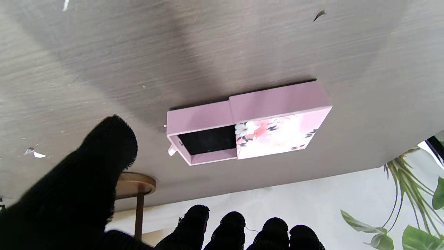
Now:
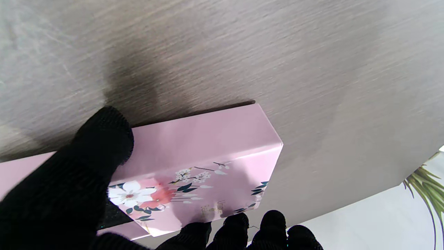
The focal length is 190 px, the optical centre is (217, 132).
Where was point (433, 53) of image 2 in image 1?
[425, 83]
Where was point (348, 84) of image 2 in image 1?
[372, 92]
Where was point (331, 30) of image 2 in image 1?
[374, 66]
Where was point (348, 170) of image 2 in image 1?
[349, 145]
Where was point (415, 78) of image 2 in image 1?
[411, 95]
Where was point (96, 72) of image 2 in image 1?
[265, 69]
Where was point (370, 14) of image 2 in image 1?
[396, 61]
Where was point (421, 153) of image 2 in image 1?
[403, 144]
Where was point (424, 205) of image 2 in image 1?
[394, 185]
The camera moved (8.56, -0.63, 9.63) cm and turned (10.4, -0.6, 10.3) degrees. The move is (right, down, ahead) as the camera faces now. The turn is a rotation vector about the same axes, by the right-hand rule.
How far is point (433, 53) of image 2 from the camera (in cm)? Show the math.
In image 1: (425, 83)
Lens distortion: too large to triangulate
Depth ≈ 12.1 cm
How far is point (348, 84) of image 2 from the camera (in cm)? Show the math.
In image 1: (372, 92)
Lens distortion: small
With the camera's turn undone = (372, 92) rotated by (-10.4, 0.6, -10.3) degrees = (364, 100)
Parallax in x = 364 - 348 = 16 px
Pixels from centre = 364 - 217 = 147 px
Depth = (focal length × move right - pixels from centre × move ahead) / parallax = (190 × 8.56 - 147 × 9.63) / 16 = (1626.4 - 1415.61) / 16 = 210.79 / 16 = 13.2 cm
